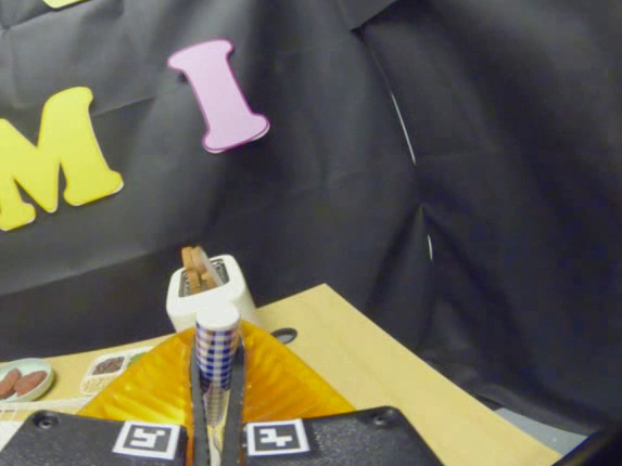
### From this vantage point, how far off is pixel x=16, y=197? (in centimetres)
57.2 centimetres

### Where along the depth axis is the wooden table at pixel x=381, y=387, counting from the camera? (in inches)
15.1 inches

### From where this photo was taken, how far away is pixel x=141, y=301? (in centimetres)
72.3 centimetres

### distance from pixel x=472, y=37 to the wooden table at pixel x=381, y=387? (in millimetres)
658 millimetres

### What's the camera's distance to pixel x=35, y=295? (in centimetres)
62.0 centimetres

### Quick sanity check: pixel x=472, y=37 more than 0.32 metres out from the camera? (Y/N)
Y

